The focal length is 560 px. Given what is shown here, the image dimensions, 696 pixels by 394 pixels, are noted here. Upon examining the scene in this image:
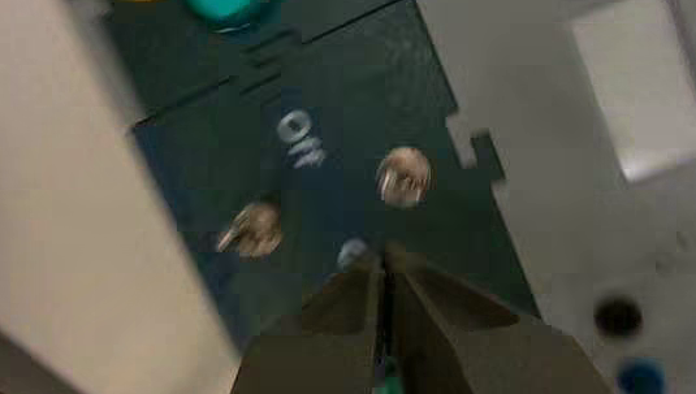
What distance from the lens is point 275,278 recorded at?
19.5 centimetres

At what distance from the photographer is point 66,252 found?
0.326 metres

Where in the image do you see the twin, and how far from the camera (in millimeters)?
(250, 229), 190 millimeters

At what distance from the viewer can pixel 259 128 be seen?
179mm

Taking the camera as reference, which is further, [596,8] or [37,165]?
[37,165]

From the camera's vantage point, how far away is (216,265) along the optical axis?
0.652 ft

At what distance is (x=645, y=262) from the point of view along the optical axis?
0.543 feet

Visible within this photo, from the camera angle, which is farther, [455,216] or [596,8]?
[455,216]

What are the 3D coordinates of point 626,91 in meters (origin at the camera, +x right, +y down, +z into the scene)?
(0.078, -0.030, 0.153)

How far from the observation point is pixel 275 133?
0.179 meters

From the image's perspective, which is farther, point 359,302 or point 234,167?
point 234,167

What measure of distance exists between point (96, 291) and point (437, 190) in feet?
0.798

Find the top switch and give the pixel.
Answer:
[402,176]

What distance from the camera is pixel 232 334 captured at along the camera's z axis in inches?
8.11

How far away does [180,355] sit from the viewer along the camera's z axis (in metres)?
0.331

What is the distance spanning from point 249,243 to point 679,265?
135 millimetres

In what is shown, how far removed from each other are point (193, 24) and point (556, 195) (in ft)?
0.409

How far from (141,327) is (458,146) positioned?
9.59 inches

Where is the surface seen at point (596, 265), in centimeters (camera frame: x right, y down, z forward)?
(7.6, 2.1, 16.9)
